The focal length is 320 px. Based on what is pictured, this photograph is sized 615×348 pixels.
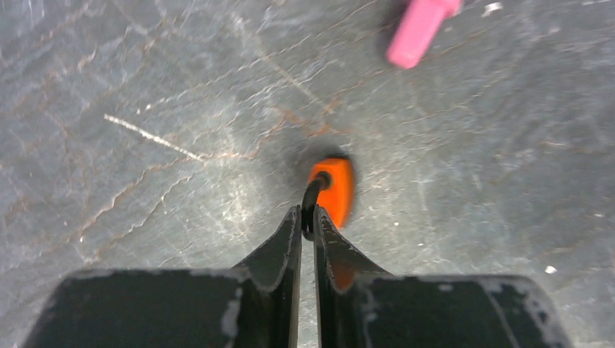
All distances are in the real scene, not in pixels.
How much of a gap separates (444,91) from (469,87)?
1.7 cm

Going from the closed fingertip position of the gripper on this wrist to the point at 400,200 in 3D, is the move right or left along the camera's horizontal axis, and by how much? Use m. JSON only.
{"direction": "right", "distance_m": 0.065}

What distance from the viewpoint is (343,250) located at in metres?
0.092

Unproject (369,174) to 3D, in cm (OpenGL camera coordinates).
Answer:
(3.9, 0.1, -21.8)

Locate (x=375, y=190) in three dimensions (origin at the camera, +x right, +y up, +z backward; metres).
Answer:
(0.044, -0.010, -0.221)

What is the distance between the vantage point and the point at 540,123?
0.220 m

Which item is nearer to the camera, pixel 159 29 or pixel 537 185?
pixel 159 29

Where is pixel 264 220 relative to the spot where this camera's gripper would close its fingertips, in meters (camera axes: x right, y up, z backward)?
(-0.032, -0.013, -0.070)

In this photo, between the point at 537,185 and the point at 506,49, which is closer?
the point at 506,49

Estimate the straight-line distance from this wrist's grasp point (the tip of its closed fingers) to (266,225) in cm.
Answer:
7.9

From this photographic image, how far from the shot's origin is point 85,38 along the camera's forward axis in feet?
0.607

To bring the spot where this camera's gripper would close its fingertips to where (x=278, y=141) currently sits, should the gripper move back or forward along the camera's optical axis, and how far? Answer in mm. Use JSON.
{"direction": "forward", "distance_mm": 59}

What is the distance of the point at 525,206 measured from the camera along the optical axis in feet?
0.766

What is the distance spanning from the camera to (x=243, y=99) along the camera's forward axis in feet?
0.657

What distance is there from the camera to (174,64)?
19.2 cm

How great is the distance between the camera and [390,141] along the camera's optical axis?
0.214 m

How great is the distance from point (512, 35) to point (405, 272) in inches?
7.06

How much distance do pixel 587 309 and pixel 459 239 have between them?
137mm

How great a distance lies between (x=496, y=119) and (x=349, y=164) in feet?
0.352

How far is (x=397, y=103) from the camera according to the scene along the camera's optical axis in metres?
0.208

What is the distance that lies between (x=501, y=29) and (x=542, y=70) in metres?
0.041

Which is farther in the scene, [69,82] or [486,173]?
[486,173]

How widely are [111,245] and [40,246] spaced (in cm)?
4.6

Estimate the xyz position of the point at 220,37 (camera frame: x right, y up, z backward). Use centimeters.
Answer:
(-5.6, 8.4, -19.1)

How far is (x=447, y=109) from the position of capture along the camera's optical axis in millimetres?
212
